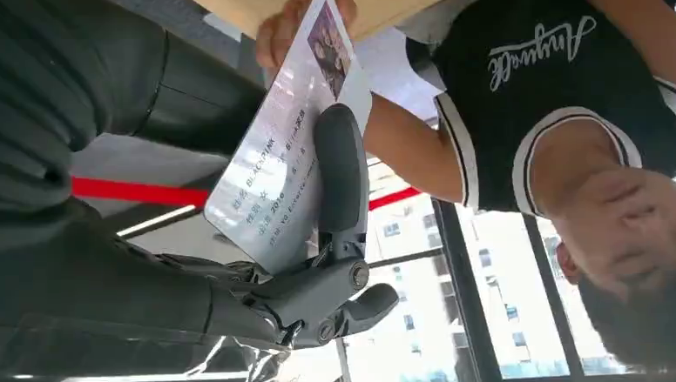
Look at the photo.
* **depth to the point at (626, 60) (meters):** 0.558
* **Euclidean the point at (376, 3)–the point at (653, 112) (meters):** 0.422
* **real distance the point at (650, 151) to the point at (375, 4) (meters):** 0.444
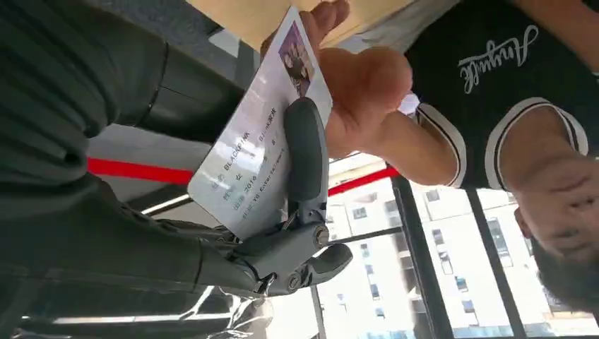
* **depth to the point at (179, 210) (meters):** 3.160
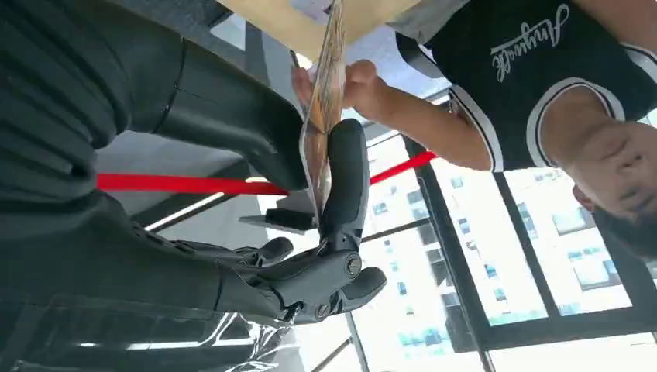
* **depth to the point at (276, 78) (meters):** 1.499
